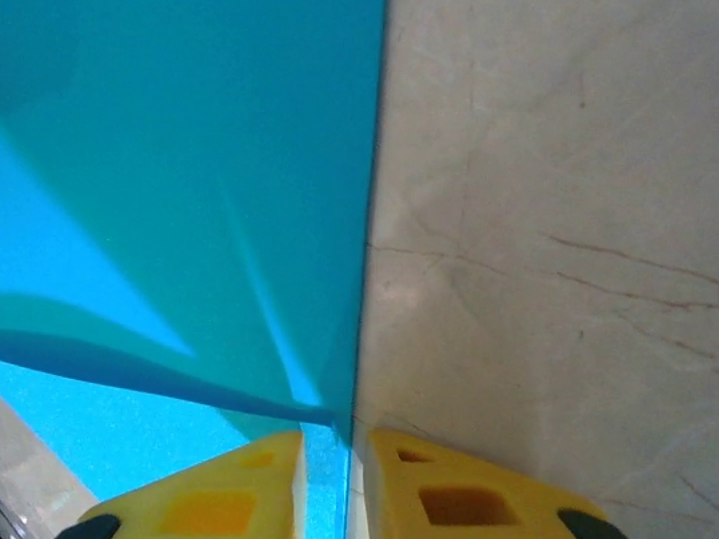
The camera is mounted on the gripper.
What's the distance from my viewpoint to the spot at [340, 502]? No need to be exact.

Somewhere near 10 cm.

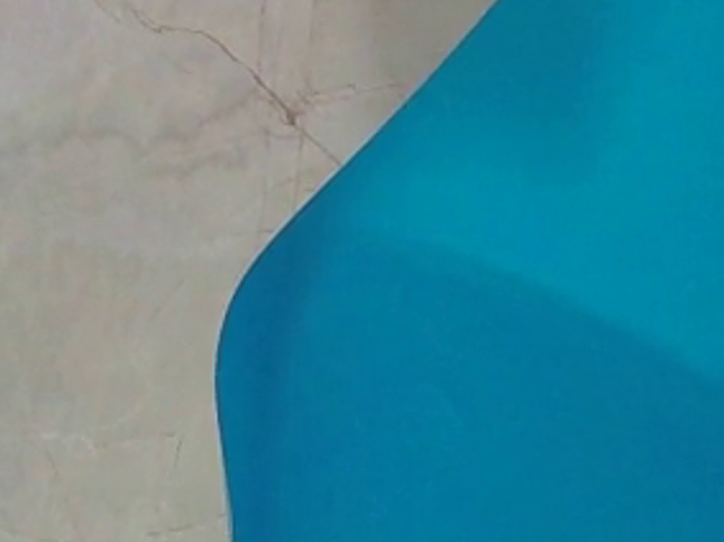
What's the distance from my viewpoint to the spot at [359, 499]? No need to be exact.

Somewhere near 13 cm.

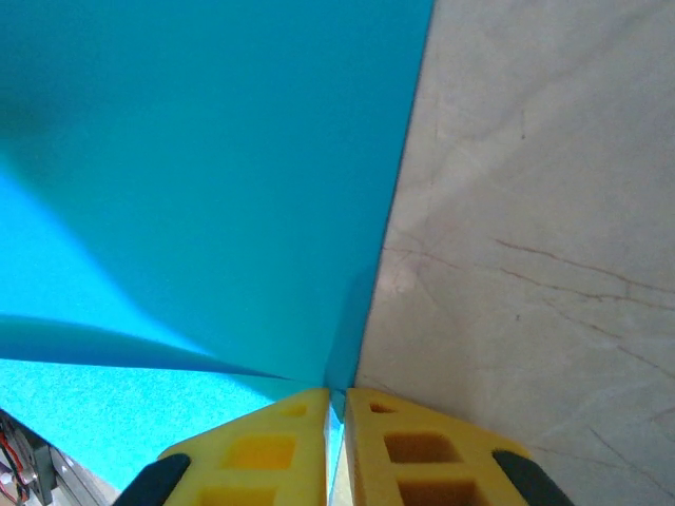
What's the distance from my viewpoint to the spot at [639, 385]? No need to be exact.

Somewhere near 6 cm.

